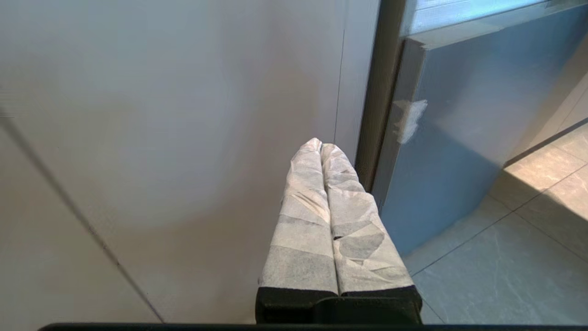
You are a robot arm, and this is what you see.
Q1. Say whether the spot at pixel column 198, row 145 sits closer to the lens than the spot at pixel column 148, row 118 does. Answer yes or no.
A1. No

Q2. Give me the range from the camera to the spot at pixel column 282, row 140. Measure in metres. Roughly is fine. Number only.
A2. 0.54

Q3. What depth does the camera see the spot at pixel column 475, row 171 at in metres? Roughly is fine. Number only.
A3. 0.93

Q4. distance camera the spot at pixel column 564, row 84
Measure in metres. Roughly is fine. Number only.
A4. 1.11

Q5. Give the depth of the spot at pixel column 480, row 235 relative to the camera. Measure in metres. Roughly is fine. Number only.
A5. 1.16

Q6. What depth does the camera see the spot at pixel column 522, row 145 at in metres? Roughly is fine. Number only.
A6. 1.29

